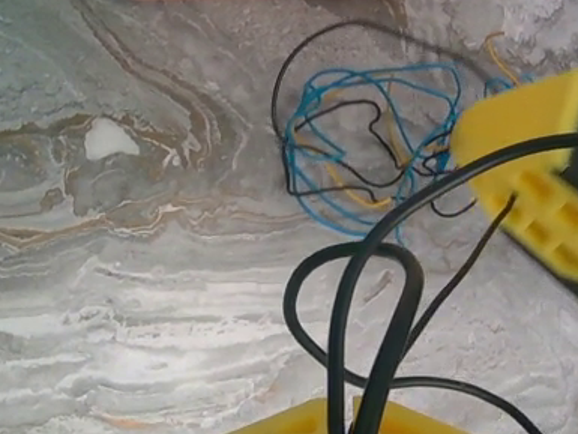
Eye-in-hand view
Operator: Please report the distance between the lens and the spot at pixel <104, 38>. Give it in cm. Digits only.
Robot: 25.9
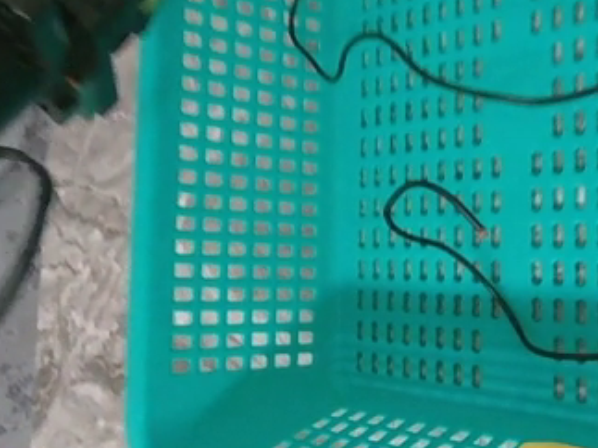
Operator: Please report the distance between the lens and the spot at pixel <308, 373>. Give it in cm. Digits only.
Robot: 36.0
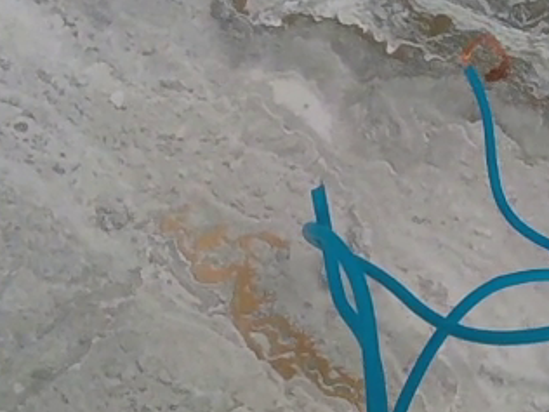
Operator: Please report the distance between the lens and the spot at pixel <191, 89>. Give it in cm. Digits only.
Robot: 15.5
